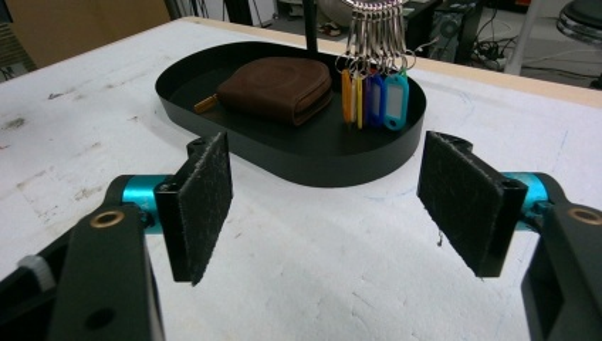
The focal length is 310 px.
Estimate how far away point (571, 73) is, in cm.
148.0
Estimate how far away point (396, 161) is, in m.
0.227
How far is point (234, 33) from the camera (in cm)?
53.1
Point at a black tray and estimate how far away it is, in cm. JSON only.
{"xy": [359, 157], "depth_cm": 20.8}
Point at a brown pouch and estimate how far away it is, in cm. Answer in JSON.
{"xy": [277, 88], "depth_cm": 29.1}
